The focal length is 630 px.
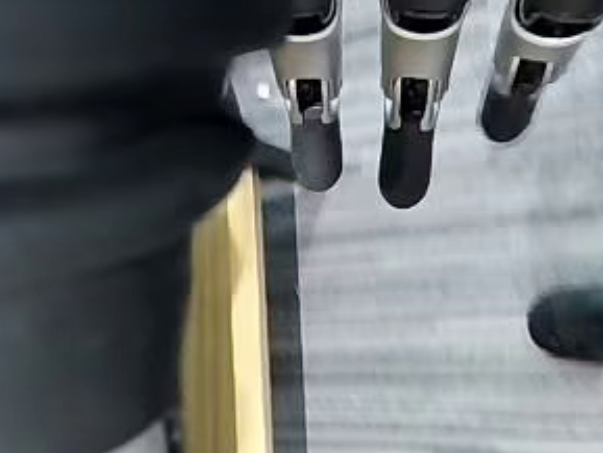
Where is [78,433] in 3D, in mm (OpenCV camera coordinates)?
(-22, 21, 66)

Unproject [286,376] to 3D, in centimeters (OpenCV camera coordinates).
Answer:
(-1.4, 16.1, 68.4)

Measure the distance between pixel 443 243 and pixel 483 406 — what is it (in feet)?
0.511

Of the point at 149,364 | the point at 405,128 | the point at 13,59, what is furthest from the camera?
the point at 405,128

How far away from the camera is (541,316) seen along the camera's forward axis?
1.772ft

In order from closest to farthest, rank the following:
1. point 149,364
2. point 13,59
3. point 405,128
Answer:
point 13,59
point 149,364
point 405,128

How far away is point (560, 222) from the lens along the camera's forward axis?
0.543m

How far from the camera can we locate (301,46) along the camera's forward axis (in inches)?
4.82

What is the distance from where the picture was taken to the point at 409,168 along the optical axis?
167 mm

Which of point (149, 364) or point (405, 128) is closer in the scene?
point (149, 364)

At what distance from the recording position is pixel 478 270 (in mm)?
579

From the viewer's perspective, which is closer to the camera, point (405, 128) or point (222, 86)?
point (222, 86)

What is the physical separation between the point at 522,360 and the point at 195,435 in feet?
1.024

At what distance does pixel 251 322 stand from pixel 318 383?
4.71 inches

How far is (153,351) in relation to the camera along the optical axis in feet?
0.223

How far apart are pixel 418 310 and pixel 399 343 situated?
0.039 m

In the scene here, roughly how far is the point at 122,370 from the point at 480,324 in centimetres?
55.0

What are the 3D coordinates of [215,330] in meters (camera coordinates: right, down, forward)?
(-0.079, 0.097, 0.602)

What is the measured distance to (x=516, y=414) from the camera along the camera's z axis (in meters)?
0.558

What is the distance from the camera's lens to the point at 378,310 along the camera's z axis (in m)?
0.632

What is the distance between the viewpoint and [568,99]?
54.1 centimetres
